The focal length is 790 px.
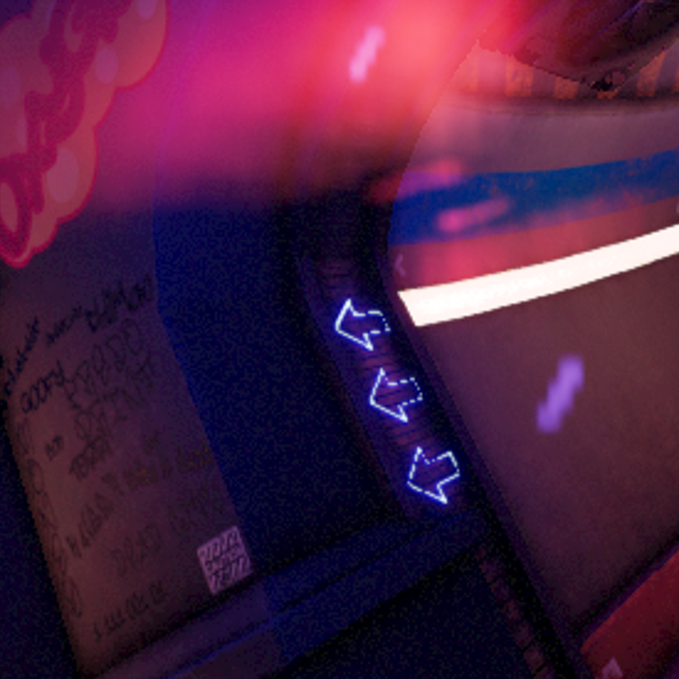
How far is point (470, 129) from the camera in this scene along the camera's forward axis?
53.1 feet

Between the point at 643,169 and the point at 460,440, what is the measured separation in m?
12.5

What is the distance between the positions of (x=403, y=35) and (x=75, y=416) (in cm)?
798

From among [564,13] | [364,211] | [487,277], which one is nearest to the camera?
[564,13]

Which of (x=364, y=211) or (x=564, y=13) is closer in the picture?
(x=564, y=13)

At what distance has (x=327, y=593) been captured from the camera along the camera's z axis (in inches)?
410

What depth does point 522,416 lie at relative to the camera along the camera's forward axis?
17.1m

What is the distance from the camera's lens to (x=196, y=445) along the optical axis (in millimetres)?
11458

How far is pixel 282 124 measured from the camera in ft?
42.0

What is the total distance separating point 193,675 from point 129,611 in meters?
2.40

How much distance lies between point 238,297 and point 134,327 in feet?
5.21

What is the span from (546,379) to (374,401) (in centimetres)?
615

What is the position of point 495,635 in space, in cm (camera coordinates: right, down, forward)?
(237, 422, 1230)

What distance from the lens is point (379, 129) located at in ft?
46.0

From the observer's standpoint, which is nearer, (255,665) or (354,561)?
(255,665)

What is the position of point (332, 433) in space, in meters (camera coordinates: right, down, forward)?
(-0.03, 1.34, 12.75)

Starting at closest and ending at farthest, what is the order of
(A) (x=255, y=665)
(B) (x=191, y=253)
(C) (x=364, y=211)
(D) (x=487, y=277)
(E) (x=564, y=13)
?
(A) (x=255, y=665) → (B) (x=191, y=253) → (E) (x=564, y=13) → (C) (x=364, y=211) → (D) (x=487, y=277)

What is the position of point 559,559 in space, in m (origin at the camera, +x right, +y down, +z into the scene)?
(4.30, 4.09, 15.64)

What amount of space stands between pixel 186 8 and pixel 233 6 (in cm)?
64

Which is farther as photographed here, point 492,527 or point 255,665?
point 492,527

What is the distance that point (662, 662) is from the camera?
15108 mm

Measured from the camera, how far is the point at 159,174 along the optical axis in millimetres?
11551

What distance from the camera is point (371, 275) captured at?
49.6ft
